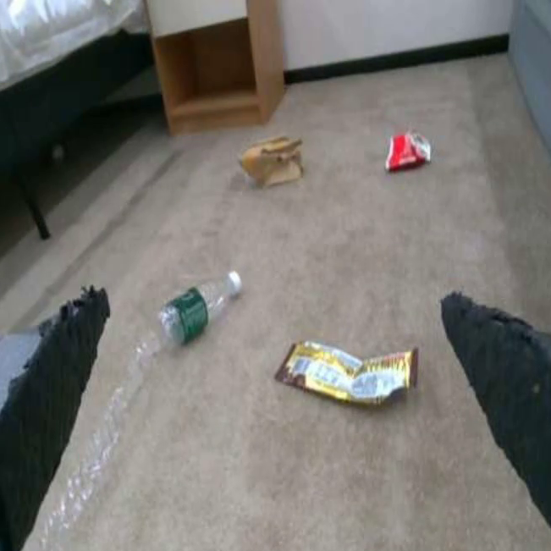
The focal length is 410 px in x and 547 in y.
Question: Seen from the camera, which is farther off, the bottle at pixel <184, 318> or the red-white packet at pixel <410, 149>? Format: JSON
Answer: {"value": "red-white packet"}

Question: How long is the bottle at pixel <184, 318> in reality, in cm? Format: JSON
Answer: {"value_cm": 17.3}

